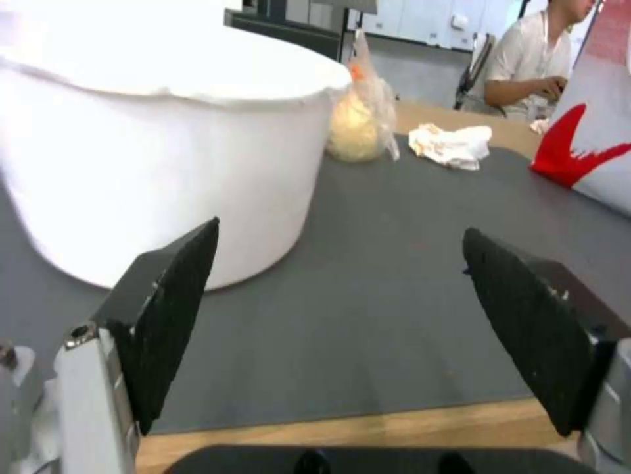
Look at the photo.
Estimate how far the surface at [62, 187] lies from the surface at [276, 218] in the physical scene.
9.7 cm.
How far does the camera sit from the surface at [612, 52]?
38.8 cm.
How far is the surface at [70, 73] away from the surface at [44, 312]?
9.3 cm.
How far from the camera would you say the surface at [70, 73] is?
10.5 cm.
Which is nearest the camera out of the surface at [177, 286] and the surface at [276, 218]?
The surface at [177, 286].
Range to the surface at [44, 312]?
14.9 cm.
Is the surface at [590, 324] nearer the camera than the surface at [62, 187] is? Yes or no?
Yes.
